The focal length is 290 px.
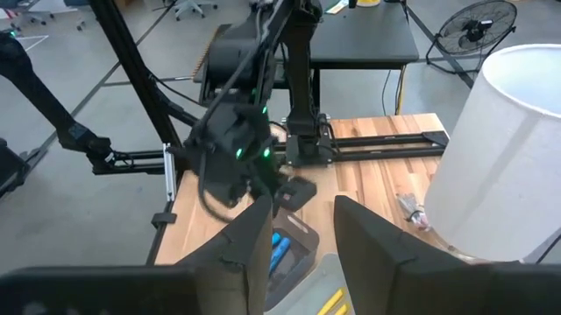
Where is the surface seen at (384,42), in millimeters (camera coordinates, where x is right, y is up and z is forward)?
(357, 393, 949)

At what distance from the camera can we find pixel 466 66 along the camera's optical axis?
2.638 metres

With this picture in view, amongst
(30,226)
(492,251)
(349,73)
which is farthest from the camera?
(349,73)

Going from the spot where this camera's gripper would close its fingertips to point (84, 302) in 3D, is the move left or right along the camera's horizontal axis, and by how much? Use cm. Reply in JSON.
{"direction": "left", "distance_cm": 3.5}

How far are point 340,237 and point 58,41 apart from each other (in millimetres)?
5254

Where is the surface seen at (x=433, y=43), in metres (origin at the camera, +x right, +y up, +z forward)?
(1.534, 1.148, 2.783)

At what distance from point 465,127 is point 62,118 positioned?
0.852 meters

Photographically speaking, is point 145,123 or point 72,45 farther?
point 72,45

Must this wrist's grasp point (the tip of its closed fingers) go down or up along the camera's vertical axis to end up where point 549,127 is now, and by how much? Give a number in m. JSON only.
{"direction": "up", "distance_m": 0.047}

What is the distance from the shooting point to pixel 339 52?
0.931 metres

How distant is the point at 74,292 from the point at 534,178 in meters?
0.378

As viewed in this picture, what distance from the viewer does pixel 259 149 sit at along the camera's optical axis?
0.354 m

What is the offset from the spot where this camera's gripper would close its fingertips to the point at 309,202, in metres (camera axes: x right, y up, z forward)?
(0.068, -0.088, 0.594)

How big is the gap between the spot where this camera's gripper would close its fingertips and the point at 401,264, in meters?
0.051

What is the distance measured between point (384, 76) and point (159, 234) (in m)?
2.439

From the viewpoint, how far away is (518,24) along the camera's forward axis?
3111 mm

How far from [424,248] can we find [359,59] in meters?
0.923

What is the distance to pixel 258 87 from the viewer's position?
31.7 cm

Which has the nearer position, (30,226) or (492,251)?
(492,251)

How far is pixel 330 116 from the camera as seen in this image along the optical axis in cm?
223.1

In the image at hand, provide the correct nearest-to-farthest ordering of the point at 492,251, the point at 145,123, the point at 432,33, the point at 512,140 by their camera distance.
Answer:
the point at 512,140 → the point at 492,251 → the point at 145,123 → the point at 432,33

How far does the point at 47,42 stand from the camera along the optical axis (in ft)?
13.059

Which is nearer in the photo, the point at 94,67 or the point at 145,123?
the point at 145,123

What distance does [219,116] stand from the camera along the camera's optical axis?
294 mm

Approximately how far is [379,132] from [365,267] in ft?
2.694

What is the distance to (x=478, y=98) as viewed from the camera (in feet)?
1.011

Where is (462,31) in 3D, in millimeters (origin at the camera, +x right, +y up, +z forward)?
(1620, 1122, 2474)
